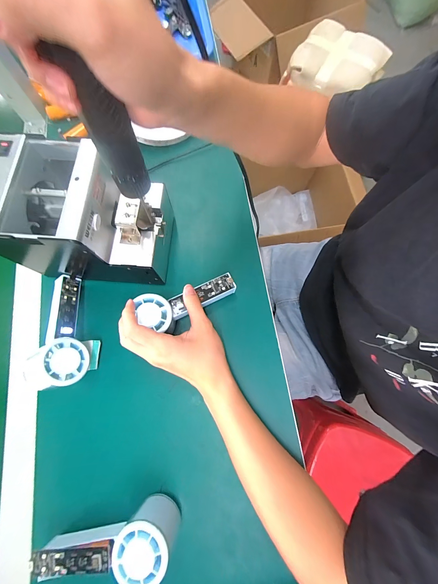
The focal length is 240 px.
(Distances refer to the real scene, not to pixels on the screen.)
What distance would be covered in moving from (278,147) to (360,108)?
0.091 metres

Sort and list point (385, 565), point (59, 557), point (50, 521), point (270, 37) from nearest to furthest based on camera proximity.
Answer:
point (385, 565) < point (59, 557) < point (50, 521) < point (270, 37)

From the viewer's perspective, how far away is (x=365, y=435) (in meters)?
0.566

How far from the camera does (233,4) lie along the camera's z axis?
3.600 ft

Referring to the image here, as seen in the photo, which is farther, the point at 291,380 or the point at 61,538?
the point at 291,380

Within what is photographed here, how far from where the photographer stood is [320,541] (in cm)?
22.5

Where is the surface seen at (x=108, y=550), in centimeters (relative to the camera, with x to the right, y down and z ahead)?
(-11.8, 27.6, 25.3)

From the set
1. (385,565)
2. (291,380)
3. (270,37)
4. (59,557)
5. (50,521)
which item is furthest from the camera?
(270,37)

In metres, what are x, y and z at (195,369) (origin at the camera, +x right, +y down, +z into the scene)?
(-0.028, 0.093, 0.283)

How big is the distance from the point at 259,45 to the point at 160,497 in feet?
5.258

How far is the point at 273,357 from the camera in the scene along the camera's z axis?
1.177 feet

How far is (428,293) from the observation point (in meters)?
0.223

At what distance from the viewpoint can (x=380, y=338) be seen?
28.5 centimetres

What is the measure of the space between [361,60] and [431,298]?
1.098m

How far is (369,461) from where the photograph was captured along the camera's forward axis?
1.725 feet

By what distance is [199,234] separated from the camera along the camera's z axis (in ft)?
1.320

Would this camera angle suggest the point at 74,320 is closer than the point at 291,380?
Yes

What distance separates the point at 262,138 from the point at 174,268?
0.220 m

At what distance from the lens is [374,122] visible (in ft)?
0.817

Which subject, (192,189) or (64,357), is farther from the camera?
(192,189)

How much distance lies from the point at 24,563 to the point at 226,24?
1752 millimetres

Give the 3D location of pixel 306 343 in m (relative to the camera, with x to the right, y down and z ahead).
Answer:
(0.185, 0.109, 0.501)

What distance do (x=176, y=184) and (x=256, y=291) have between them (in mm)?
223
